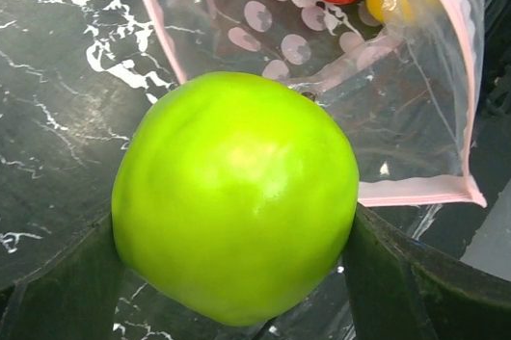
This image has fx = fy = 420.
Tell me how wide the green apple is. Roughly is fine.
7 centimeters.
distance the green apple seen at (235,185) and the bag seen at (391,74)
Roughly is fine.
20 centimeters.
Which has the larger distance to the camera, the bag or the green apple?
The bag.
